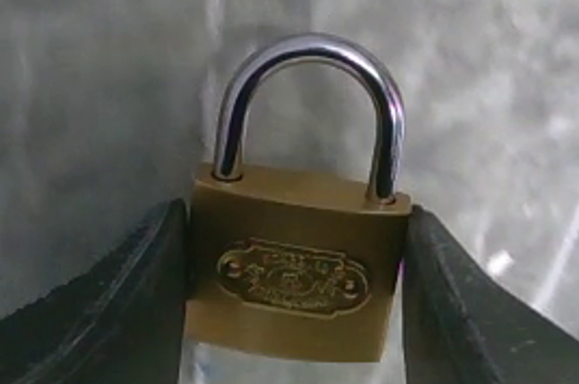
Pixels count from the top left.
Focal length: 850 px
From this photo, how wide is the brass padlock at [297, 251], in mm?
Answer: about 35 millimeters
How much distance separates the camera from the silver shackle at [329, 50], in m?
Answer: about 0.135 meters
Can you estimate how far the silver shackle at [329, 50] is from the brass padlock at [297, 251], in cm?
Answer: about 3.4 centimeters
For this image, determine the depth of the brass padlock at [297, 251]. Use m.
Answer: about 0.141 meters
